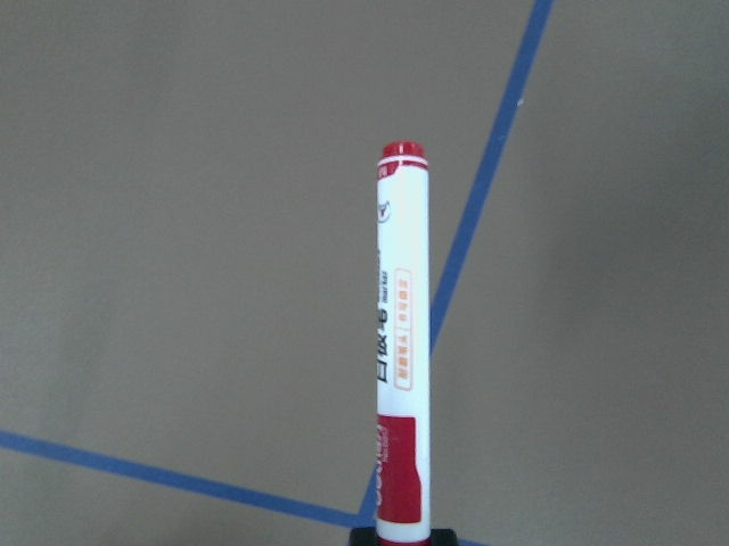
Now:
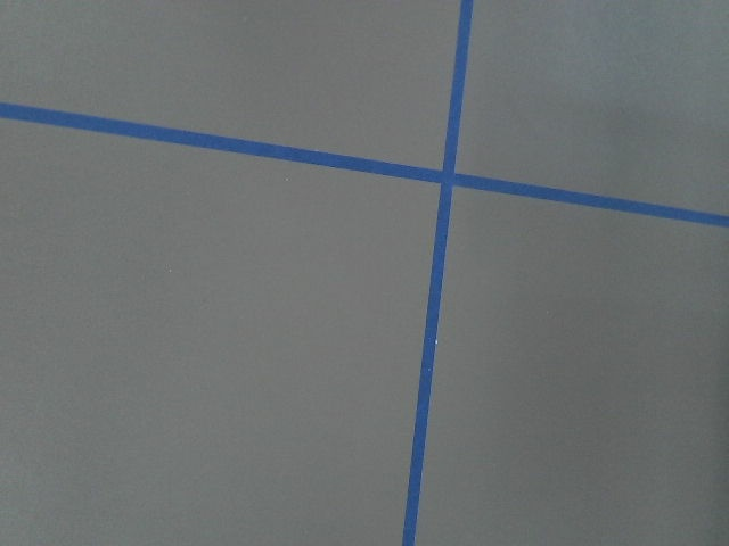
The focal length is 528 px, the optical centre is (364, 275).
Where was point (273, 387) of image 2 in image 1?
[298, 99]
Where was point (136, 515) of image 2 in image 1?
[84, 219]
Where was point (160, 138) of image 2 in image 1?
out of view
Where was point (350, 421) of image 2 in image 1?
hidden
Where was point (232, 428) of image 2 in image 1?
[232, 139]
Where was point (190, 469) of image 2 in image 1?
[166, 178]
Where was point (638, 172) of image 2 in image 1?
out of view
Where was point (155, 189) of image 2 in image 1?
out of view
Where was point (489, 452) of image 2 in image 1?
[559, 275]
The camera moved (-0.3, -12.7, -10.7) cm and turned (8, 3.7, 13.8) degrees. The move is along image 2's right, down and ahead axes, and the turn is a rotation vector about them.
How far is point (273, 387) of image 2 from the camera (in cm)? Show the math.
Same point in image 1: (298, 99)
Lens distortion: small
Without the rotation = (298, 99) rotated by (-8, -3.7, -13.8) degrees = (235, 200)
Shift in y = 200 - 387 = -187 px
Pixels from centre = 200 - 275 = -75 px
Depth = (focal length * move down - pixels from centre * move ahead) / shift = (528 * (-12.7) - (-75) * (-10.7)) / (-187) = (-6705.6 - 802.5) / (-187) = -7508.1 / (-187) = 40.2 cm
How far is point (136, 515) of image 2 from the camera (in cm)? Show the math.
Same point in image 1: (84, 219)
Lens distortion: small
Without the rotation = (84, 219) rotated by (-8, -3.7, -13.8) degrees = (41, 367)
Shift in y = 367 - 515 = -148 px
Pixels from centre = 367 - 275 = 92 px
Depth = (focal length * move down - pixels from centre * move ahead) / shift = (528 * (-12.7) - 92 * (-10.7)) / (-148) = (-6705.6 - (-984.4)) / (-148) = -5721.2 / (-148) = 38.7 cm
